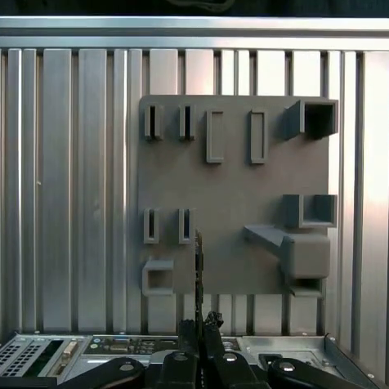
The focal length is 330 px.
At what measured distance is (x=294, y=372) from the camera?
0.104 m

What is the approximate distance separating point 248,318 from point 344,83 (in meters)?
0.283

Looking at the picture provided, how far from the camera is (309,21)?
0.363 m

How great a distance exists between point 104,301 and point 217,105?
0.817ft

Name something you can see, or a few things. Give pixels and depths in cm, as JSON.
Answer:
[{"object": "computer case", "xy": [122, 349], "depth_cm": 31.1}]

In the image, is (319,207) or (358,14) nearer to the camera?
(319,207)

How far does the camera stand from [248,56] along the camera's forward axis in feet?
1.192

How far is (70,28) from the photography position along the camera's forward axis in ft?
1.149

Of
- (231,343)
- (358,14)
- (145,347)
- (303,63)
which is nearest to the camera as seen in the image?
(145,347)

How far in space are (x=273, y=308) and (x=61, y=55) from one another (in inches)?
14.45

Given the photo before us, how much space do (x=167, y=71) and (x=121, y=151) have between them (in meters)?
0.101

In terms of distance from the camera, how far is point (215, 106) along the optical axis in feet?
1.152

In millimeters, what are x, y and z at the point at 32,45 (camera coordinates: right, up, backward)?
(-179, 165, -348)

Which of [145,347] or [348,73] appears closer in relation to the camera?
[145,347]

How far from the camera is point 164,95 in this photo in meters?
0.350

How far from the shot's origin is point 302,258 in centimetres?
21.8

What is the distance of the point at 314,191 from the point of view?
358mm

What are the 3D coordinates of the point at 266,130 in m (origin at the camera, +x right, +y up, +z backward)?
(0.075, 0.067, -0.343)
